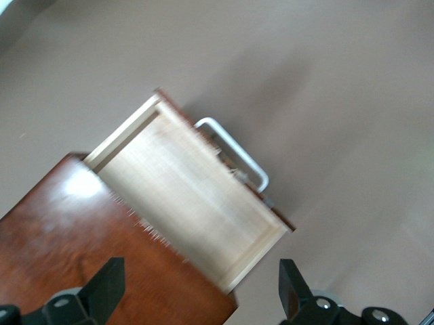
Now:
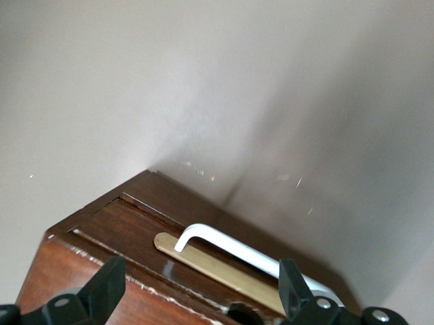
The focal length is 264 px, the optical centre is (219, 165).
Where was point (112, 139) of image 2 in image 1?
[96, 126]
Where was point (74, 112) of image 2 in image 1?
[76, 102]
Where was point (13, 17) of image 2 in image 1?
[58, 34]
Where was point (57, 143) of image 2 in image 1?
[55, 118]
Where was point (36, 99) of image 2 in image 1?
[51, 86]
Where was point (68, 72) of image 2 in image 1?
[81, 77]
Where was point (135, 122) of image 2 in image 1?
[115, 121]
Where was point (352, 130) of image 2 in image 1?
[246, 163]
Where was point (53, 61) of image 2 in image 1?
[73, 67]
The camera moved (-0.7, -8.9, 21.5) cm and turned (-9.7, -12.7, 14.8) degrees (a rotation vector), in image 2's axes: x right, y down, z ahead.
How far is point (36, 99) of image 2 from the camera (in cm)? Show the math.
Same point in image 1: (51, 86)
Lens distortion: small
Corrected for the turn = (51, 86) rotated by (9.7, 12.7, -14.8) degrees = (99, 84)
Shift in x = 99 - 36 = 63 px
Pixels from centre = 99 - 219 = -120 px
Depth = (focal length * move right - pixels from centre * move ahead) / shift = (264 * (-0.7) - (-120) * 21.5) / 63 = (-184.8 - (-2580)) / 63 = 2395.2 / 63 = 38.0 cm
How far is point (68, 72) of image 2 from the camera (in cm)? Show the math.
Same point in image 1: (81, 77)
Lens distortion: small
Corrected for the turn = (81, 77) rotated by (9.7, 12.7, -14.8) degrees = (120, 66)
Shift in x = 120 - 68 = 52 px
Pixels from centre = 120 - 219 = -99 px
Depth = (focal length * move right - pixels from centre * move ahead) / shift = (264 * (-0.7) - (-99) * 21.5) / 52 = (-184.8 - (-2128.5)) / 52 = 1943.7 / 52 = 37.4 cm
